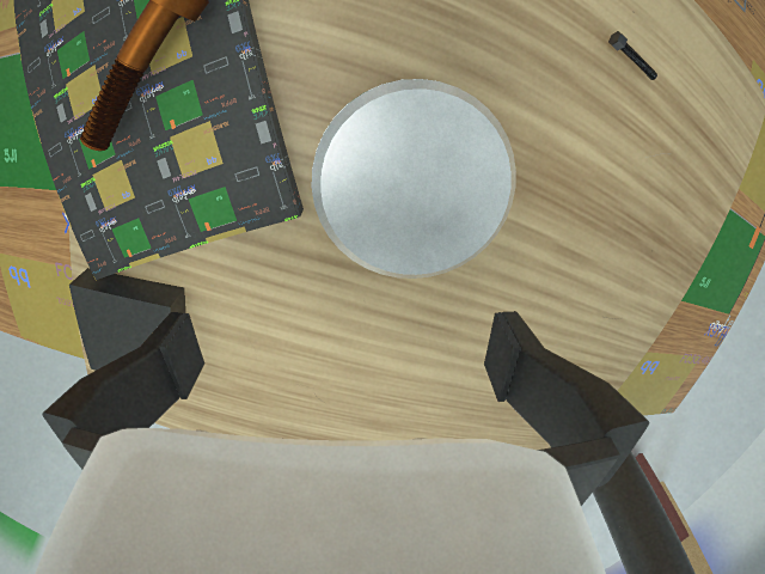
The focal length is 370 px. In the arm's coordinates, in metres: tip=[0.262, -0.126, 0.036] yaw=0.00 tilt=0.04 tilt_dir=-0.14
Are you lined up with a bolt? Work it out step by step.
Bolt: at (134, 66)
Spot straight below the gripper: (343, 238)
Error right in the image ≈ -0.082 m
Error up in the image ≈ 0.094 m
Image right, in the arm's axes = (cos(yaw), sin(yaw)) = (cos(0.00), sin(0.00)) = (1.000, 0.000)
Image up, in the arm's axes = (-sin(yaw), cos(yaw)) = (0.000, 1.000)
Move = error right * image right + error up * image up = -0.082 * (1.000, 0.000) + 0.094 * (0.000, 1.000) = (-0.082, 0.094) m
Target = tip + move = (0.262, -0.126) + (-0.082, 0.094) = (0.180, -0.032) m
Length of the move = sqrt((-0.082)^2 + 0.094^2) = 0.125 m
Lined up (within 0.02 m)? 0.125 >= 0.02, so no
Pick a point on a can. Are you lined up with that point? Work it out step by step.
Can: at (414, 178)
Spot straight below the gripper: (343, 238)
Error right in the image ≈ 0.029 m
Error up in the image ≈ 0.039 m
Image right, in the arm's axes = (cos(yaw), sin(yaw)) = (cos(0.00), sin(0.00)) = (1.000, 0.000)
Image up, in the arm's axes = (-sin(yaw), cos(yaw)) = (0.000, 1.000)
Move = error right * image right + error up * image up = 0.029 * (1.000, 0.000) + 0.039 * (0.000, 1.000) = (0.029, 0.039) m
Target = tip + move = (0.262, -0.126) + (0.029, 0.039) = (0.291, -0.087) m
Length of the move = sqrt(0.029^2 + 0.039^2) = 0.049 m
Lined up (within 0.02 m)? 0.049 >= 0.02, so no
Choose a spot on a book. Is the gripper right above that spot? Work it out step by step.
Book: at (170, 135)
Spot straight below the gripper: (343, 238)
Error right in the image ≈ -0.079 m
Error up in the image ≈ 0.061 m
Image right, in the arm's axes = (cos(yaw), sin(yaw)) = (cos(0.00), sin(0.00)) = (1.000, 0.000)
Image up, in the arm's axes = (-sin(yaw), cos(yaw)) = (0.000, 1.000)
Move = error right * image right + error up * image up = -0.079 * (1.000, 0.000) + 0.061 * (0.000, 1.000) = (-0.079, 0.061) m
Target = tip + move = (0.262, -0.126) + (-0.079, 0.061) = (0.183, -0.065) m
Length of the move = sqrt((-0.079)^2 + 0.061^2) = 0.100 m
Lined up (within 0.02 m)? 0.100 >= 0.02, so no
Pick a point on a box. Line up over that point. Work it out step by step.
Box: at (120, 312)
Spot straight below the gripper: (343, 238)
Error right in the image ≈ -0.129 m
Error up in the image ≈ -0.027 m
Image right, in the arm's axes = (cos(yaw), sin(yaw)) = (cos(0.00), sin(0.00)) = (1.000, 0.000)
Image up, in the arm's axes = (-sin(yaw), cos(yaw)) = (0.000, 1.000)
Move = error right * image right + error up * image up = -0.129 * (1.000, 0.000) + (-0.027) * (0.000, 1.000) = (-0.129, -0.027) m
Target = tip + move = (0.262, -0.126) + (-0.129, -0.027) = (0.133, -0.153) m
Length of the move = sqrt((-0.129)^2 + (-0.027)^2) = 0.132 m
Lined up before moving (within 0.02 m)? 0.132 >= 0.02, so no
